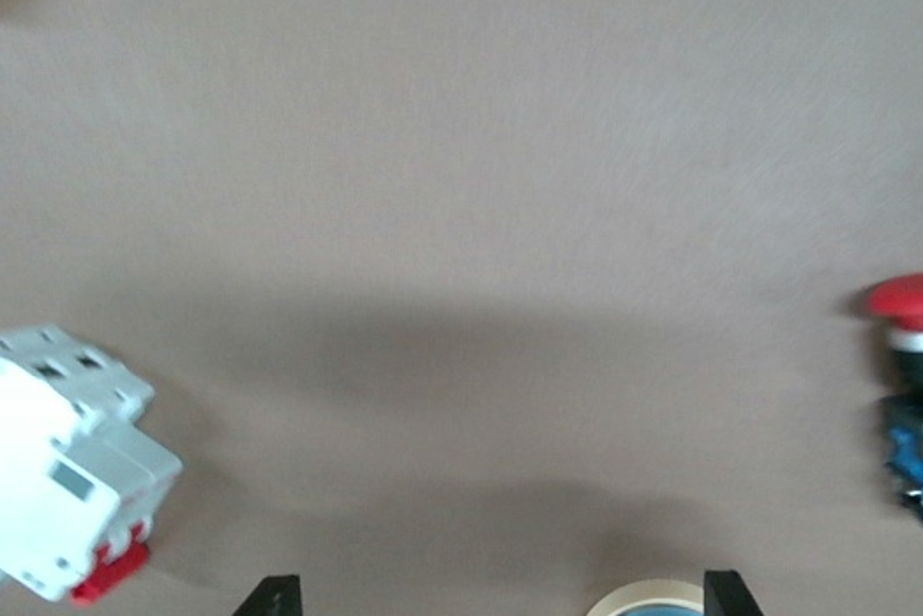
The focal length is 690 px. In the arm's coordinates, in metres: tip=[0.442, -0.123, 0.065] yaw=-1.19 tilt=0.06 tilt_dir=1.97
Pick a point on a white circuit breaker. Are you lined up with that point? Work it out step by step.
White circuit breaker: pixel (75, 484)
Spot straight below the gripper: (526, 484)
Offset right in the image ≈ -0.137 m
Offset up in the image ≈ 0.012 m
Image right, in the arm's axes = (cos(yaw), sin(yaw)) = (cos(-1.19), sin(-1.19)) = (0.372, -0.928)
Image up, in the arm's axes = (-sin(yaw), cos(yaw)) = (0.928, 0.372)
Move = offset right × image right + offset up × image up = -0.137 × (0.372, -0.928) + 0.012 × (0.928, 0.372) = (-0.040, 0.132) m
Goal = tip + move = (0.442, -0.123) + (-0.040, 0.132) = (0.402, 0.009) m
Distance to move = √((-0.040)² + 0.132²) = 0.138 m
Lined up (within 0.02 m)? 0.138 ≥ 0.02, so no
